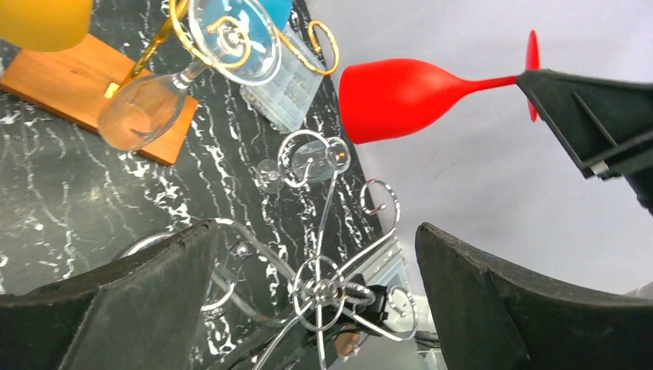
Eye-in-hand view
(1) Determine the left-right offset of the orange wooden block at column 60, row 80 from the fingertips.
Solution: Approximately 0.33 metres to the left.
(2) Tool tip moves 0.2 metres along its heading. Still short of the orange wooden block at column 60, row 80 afterwards? Return a boolean.
Solution: true
